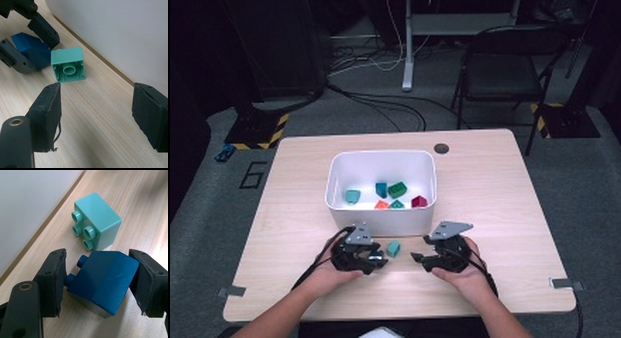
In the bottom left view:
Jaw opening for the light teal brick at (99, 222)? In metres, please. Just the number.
0.033
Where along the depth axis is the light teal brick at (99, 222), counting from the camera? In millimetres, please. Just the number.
100
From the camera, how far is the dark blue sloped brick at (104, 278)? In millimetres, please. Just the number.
70
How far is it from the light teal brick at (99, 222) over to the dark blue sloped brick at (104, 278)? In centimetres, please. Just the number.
4.4
